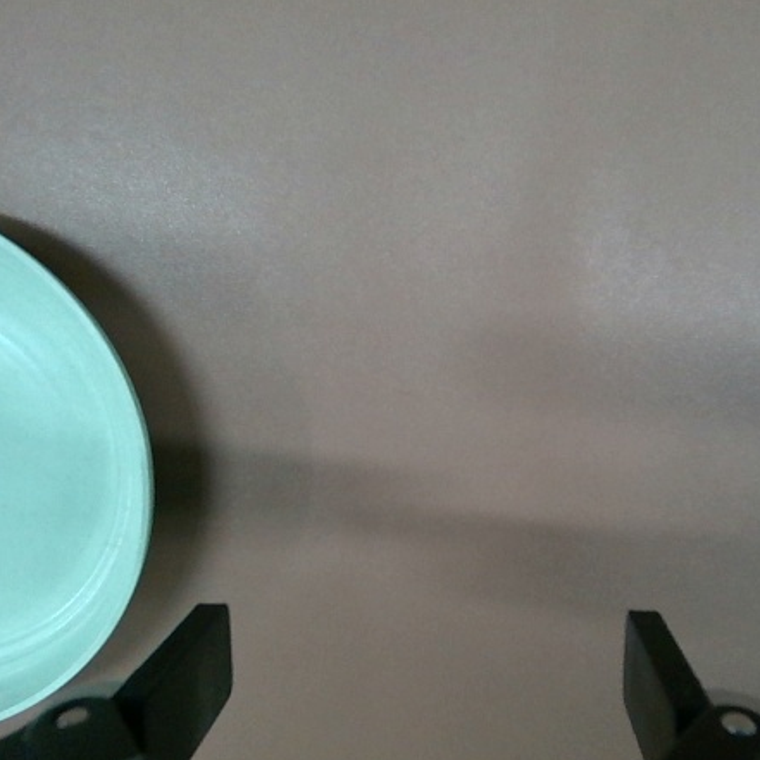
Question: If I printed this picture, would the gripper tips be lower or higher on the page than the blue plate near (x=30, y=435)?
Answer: lower

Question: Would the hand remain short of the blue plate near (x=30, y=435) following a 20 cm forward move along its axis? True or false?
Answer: false

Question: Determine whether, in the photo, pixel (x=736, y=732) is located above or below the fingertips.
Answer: below

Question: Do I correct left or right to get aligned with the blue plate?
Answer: left

